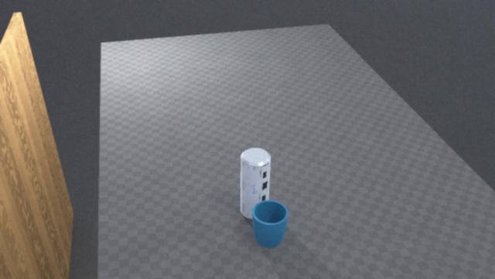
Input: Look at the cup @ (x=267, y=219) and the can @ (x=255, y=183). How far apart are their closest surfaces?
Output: Approx. 1.6 cm
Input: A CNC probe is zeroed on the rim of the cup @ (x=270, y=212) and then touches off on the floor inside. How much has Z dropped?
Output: Approx. 5.9 cm
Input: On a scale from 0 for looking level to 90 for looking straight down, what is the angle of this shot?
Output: Approx. 35°
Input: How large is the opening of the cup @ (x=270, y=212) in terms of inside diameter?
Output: Approx. 5.5 cm
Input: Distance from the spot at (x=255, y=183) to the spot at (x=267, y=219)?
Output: Approx. 7.6 cm
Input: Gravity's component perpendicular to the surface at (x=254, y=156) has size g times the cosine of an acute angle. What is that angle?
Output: Approx. 0°
